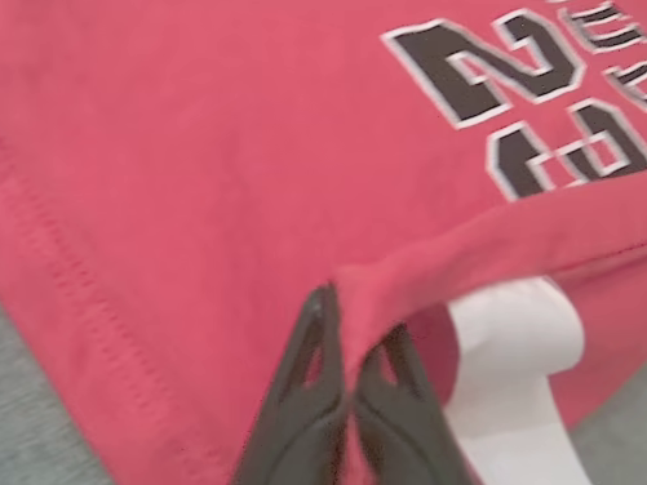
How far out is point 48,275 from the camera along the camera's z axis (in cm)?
14.0

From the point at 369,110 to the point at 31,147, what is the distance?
0.101 meters

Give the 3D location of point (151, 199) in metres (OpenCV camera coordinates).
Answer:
(-0.042, -0.011, 0.158)

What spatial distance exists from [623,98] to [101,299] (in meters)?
0.215

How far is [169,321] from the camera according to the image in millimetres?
143

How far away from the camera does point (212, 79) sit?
0.189 metres

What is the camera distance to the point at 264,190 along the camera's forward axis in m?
0.171

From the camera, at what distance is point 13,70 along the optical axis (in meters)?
0.165

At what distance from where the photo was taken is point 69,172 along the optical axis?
154 mm

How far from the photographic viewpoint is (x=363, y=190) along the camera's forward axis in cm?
18.3

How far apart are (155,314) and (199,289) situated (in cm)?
1.2

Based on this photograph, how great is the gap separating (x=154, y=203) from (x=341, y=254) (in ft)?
0.162

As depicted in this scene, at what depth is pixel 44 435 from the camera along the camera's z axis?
123mm

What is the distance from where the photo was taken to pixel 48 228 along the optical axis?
14.5 cm

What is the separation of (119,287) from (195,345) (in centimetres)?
2.2

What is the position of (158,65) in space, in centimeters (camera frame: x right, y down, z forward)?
(-4.8, -5.1, 18.5)

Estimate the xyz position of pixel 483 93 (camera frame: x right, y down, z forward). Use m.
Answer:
(0.059, -0.055, 0.232)
